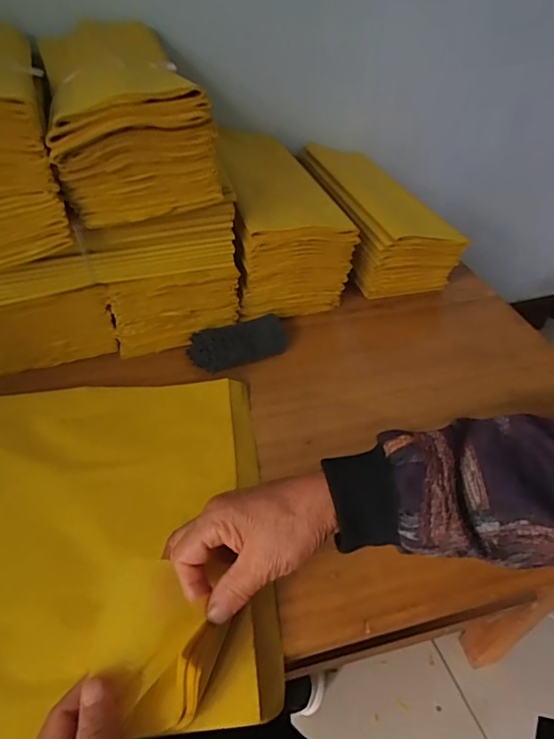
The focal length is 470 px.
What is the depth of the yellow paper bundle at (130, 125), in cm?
47.1
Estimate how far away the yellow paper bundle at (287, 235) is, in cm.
65.8
